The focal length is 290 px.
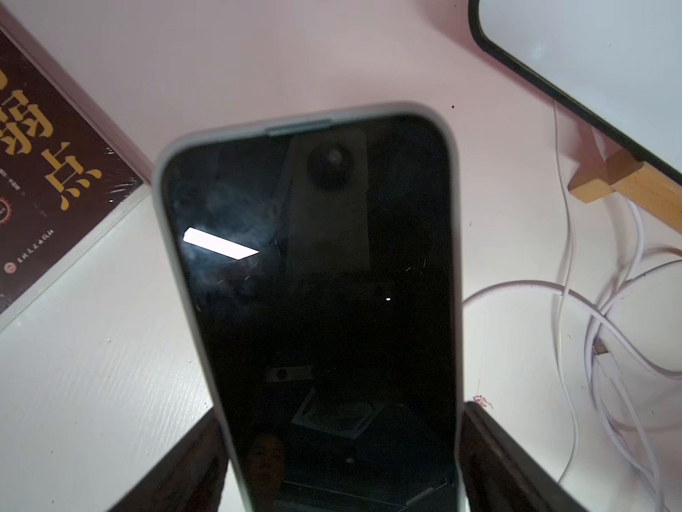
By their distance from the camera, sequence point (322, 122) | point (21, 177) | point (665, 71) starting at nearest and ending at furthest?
point (322, 122), point (665, 71), point (21, 177)

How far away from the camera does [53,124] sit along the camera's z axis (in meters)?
0.18

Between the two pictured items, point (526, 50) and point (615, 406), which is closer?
point (526, 50)

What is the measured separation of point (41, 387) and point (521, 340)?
33.9 centimetres

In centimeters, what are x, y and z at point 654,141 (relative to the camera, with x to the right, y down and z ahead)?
(18.8, -6.5, 16.9)

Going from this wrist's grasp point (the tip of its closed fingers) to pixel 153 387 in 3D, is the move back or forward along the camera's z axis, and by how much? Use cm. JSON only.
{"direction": "forward", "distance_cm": 10.0}

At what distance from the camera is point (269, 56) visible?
0.20m

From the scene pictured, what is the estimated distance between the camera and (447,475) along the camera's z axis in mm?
83

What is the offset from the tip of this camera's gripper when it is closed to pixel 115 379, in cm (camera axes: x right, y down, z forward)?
(-15.1, 2.7, 9.7)

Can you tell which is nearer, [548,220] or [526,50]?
[526,50]

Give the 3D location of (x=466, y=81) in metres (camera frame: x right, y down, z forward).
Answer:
(0.098, -0.128, 0.222)

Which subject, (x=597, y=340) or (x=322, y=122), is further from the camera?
(x=597, y=340)

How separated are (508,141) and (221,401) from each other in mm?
252

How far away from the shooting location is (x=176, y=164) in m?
0.06

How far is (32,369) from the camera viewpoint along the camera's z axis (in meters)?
0.19

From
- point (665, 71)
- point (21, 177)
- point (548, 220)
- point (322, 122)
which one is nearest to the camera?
point (322, 122)

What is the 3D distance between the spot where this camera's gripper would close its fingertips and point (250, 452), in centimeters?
3.0

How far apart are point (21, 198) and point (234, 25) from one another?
0.17 m

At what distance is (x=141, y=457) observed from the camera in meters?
0.19

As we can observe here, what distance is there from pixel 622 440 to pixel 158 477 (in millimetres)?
335

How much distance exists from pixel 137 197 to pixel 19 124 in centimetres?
7.3

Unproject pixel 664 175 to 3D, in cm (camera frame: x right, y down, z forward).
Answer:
(19.8, -4.6, 17.2)

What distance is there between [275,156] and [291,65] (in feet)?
0.59

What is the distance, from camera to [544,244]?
0.750 ft

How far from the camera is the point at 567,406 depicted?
0.756 ft

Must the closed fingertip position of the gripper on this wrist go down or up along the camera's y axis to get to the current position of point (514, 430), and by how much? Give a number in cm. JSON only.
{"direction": "down", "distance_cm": 7.8}

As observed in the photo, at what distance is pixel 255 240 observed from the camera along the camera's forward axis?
0.228 feet
